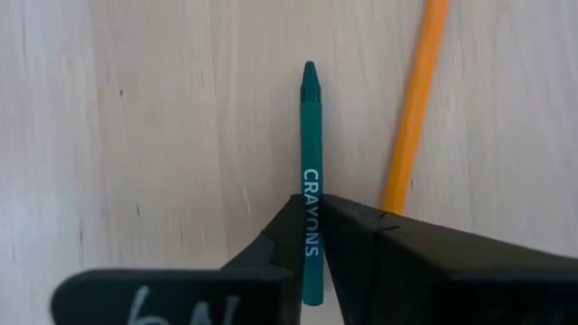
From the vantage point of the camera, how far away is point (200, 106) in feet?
0.353

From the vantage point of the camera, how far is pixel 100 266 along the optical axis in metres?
0.111

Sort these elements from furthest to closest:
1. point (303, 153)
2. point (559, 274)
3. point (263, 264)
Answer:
point (303, 153) > point (263, 264) > point (559, 274)

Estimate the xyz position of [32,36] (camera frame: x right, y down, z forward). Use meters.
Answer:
(-0.096, -0.047, 0.110)

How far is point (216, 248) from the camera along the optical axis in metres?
0.109

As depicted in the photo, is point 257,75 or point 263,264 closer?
point 263,264

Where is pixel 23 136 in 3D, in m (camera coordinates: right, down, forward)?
(-0.100, -0.010, 0.111)

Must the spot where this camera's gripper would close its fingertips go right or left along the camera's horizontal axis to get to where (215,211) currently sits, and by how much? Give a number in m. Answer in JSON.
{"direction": "left", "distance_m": 0.037}

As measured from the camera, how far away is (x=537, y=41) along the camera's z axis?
0.102 m

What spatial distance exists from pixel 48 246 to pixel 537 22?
0.645ft

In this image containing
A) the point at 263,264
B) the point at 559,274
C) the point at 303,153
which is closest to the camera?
the point at 559,274

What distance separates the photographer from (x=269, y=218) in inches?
4.21

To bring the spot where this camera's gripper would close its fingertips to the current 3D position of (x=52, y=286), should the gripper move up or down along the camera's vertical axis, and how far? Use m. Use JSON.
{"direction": "down", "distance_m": 0.029}

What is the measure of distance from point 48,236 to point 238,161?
0.259ft

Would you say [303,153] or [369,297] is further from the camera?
[303,153]

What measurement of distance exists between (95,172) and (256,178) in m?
0.061

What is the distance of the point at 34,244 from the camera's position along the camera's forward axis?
4.37 inches

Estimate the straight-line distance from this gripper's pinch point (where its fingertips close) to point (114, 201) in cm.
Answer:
7.6

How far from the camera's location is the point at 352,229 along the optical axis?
7.8 cm

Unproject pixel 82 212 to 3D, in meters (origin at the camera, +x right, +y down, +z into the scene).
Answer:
(-0.077, 0.019, 0.110)

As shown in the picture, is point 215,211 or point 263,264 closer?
point 263,264

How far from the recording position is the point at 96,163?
110mm

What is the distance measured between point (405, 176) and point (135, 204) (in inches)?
3.91

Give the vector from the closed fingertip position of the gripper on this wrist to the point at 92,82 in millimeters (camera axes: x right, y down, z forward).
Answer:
(-84, -48, 0)

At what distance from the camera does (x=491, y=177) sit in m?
0.103

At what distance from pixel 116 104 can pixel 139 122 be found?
0.036 ft

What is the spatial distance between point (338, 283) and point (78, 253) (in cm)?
9.7
